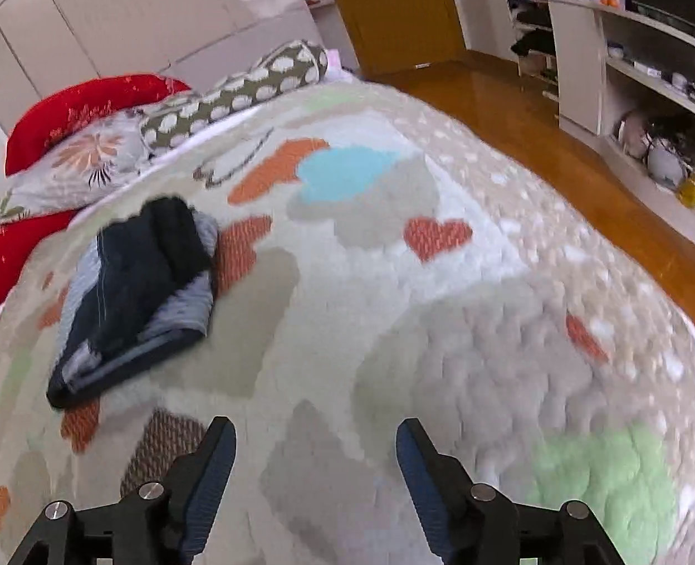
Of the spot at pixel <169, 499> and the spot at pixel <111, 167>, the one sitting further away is the spot at pixel <111, 167>.
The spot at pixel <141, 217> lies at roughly 22.9 centimetres from the camera.
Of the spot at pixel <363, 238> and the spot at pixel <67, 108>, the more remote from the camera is the spot at pixel <67, 108>.
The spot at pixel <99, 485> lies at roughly 14.9 centimetres from the camera.
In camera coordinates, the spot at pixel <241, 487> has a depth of 13.5 centimetres.
